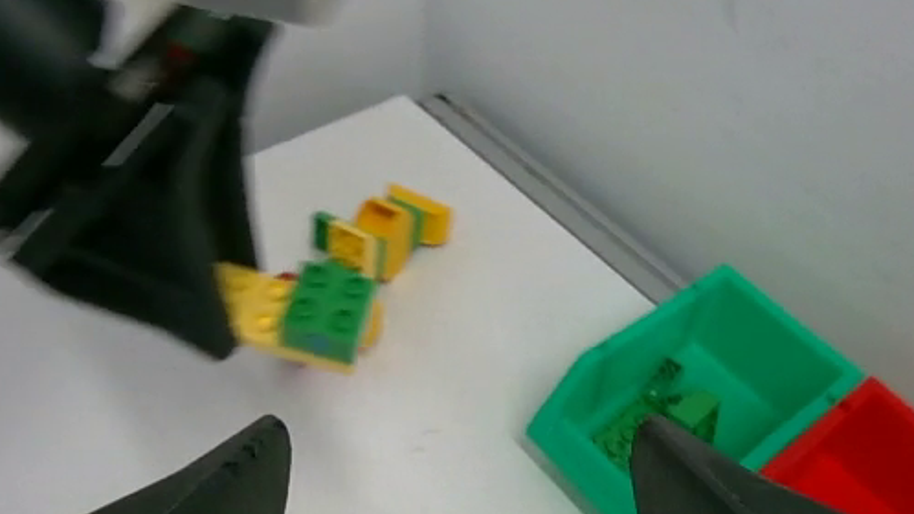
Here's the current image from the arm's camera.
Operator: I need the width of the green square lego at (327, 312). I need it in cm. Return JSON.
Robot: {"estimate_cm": 3.0}
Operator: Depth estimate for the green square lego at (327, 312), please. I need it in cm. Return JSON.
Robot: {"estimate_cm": 28.6}
